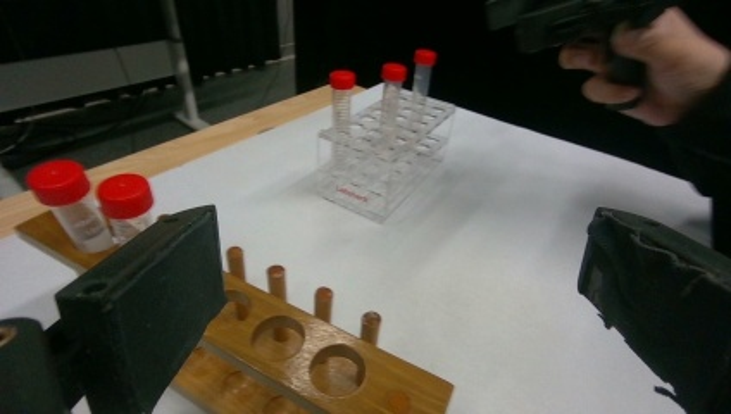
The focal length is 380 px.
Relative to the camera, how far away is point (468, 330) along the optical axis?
10.80 inches

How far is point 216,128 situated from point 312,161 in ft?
0.610

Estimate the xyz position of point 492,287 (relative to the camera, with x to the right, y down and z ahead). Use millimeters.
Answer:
(105, 66, 310)

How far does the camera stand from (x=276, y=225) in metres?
0.351

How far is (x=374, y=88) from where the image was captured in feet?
2.153

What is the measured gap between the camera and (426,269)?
32.0 centimetres

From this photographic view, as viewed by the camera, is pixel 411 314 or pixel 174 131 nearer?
pixel 411 314

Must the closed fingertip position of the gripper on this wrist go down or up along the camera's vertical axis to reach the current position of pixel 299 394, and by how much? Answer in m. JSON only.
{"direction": "down", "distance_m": 0.064}

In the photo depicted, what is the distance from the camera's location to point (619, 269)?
77 millimetres

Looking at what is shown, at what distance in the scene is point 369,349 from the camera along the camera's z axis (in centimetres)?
16.1

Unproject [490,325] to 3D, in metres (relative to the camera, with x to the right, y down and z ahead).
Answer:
(0.093, 0.088, 0.279)

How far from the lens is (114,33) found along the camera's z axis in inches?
67.49

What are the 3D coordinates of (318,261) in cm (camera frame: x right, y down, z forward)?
(-4.0, 4.5, 31.9)

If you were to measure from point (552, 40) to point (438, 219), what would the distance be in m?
0.184

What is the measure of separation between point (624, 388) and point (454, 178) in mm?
259

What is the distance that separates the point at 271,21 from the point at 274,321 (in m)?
2.684

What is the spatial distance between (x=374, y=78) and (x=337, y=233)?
1.225m

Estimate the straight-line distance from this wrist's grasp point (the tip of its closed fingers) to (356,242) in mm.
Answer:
230

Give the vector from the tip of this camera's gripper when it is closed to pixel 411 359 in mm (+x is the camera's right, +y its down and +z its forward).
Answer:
(21, 95, 139)

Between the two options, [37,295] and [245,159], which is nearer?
[37,295]

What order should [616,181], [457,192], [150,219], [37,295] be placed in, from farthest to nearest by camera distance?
[616,181] > [457,192] > [37,295] > [150,219]

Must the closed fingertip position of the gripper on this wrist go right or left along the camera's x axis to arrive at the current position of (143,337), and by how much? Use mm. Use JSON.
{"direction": "left", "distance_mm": 46}

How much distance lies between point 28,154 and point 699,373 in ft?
6.665

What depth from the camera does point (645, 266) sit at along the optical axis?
7.1 cm

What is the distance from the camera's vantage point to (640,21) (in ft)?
0.853

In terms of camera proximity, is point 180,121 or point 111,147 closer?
point 111,147

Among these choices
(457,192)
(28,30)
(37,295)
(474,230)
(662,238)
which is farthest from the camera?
(28,30)
